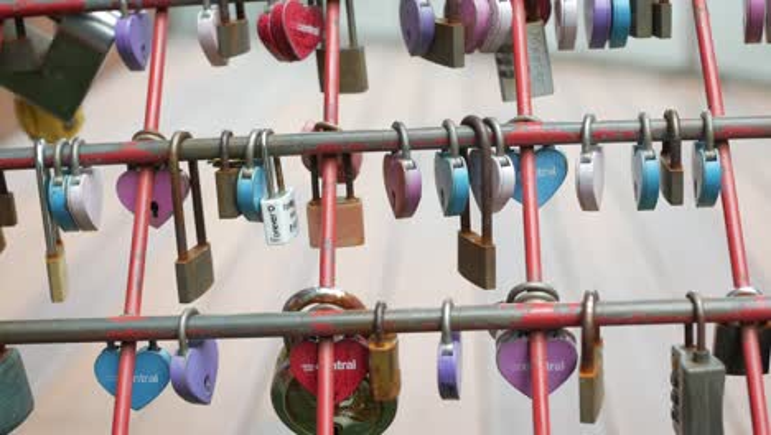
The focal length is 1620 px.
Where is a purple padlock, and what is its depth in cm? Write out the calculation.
Pixel: (448, 358)
Endpoints: (447, 300), (450, 399)
Apparent size = √((450 − 447)² + (399 − 300)²) = 99 px
Physical size ≈ 5.6 cm
Distance from the camera = focal length × physical size ÷ apparent size = 1620 × 5.6 ÷ 99 = 91.6 cm
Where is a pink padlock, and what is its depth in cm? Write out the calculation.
Pixel: (402, 177)
Endpoints: (397, 121), (404, 216)
Apparent size = √((404 − 397)² + (216 − 121)²) = 95 px
Physical size ≈ 5.6 cm
Distance from the camera = focal length × physical size ÷ apparent size = 1620 × 5.6 ÷ 95 = 95.5 cm
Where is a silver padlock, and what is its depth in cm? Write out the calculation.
Pixel: (277, 201)
Endpoints: (267, 130), (284, 243)
Apparent size = √((284 − 267)² + (243 − 130)²) = 114 px
Physical size ≈ 6.7 cm
Distance from the camera = focal length × physical size ÷ apparent size = 1620 × 6.7 ÷ 114 = 95.2 cm
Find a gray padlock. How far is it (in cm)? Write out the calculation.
Pixel: (534, 65)
Endpoints: (513, 99), (542, 22)
Apparent size = √((542 − 513)² + (99 − 22)²) = 82 px
Physical size ≈ 5.1 cm
Distance from the camera = focal length × physical size ÷ apparent size = 1620 × 5.1 ÷ 82 = 100.8 cm
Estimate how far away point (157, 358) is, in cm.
94.7
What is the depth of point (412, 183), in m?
0.94
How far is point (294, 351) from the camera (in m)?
0.94
